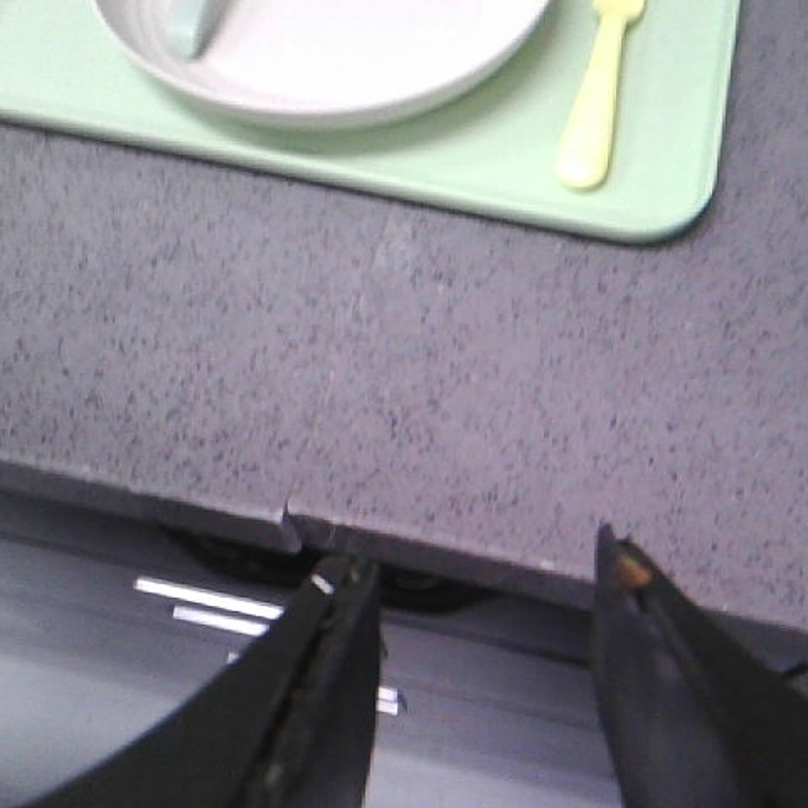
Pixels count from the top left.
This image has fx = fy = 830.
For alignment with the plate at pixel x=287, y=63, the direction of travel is left.
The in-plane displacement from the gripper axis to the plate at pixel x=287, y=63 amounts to 0.092 meters left and 0.075 meters up.
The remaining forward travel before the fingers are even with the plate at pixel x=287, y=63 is 0.332 meters.
